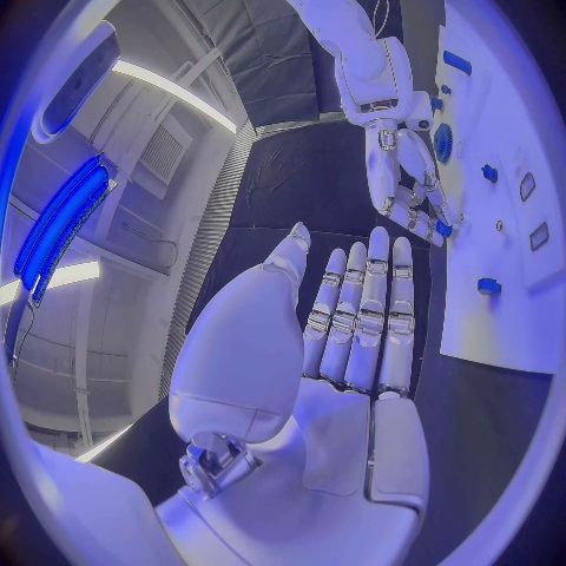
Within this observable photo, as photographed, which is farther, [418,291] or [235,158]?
[235,158]

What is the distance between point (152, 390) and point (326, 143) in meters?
2.340

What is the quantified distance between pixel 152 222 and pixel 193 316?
1.446 metres

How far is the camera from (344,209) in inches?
29.29

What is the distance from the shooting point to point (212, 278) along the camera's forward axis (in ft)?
3.528

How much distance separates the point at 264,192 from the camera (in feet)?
3.347

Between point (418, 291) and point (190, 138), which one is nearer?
point (418, 291)

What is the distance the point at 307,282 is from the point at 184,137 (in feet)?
7.534

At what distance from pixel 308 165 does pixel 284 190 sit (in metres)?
0.198

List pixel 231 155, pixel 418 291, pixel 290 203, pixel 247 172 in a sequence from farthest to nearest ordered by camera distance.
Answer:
pixel 231 155 → pixel 247 172 → pixel 290 203 → pixel 418 291

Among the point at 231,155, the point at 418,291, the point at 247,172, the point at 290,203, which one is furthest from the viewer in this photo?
the point at 231,155

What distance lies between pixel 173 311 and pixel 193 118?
212.6 cm

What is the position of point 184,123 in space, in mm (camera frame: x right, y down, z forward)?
(-1370, -1753, 1513)

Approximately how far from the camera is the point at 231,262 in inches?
40.71

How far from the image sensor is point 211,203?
134.9 centimetres

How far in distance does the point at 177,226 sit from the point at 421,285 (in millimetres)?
2132

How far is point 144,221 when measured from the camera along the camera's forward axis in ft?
4.856

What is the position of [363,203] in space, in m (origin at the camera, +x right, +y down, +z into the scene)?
(0.387, -0.319, 0.701)

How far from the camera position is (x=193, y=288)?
1195mm

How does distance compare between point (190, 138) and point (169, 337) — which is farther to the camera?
point (190, 138)

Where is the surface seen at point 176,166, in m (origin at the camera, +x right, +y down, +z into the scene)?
(-1.442, -1.243, 1.625)

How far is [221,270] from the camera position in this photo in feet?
3.479

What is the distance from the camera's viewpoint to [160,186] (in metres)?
1.544
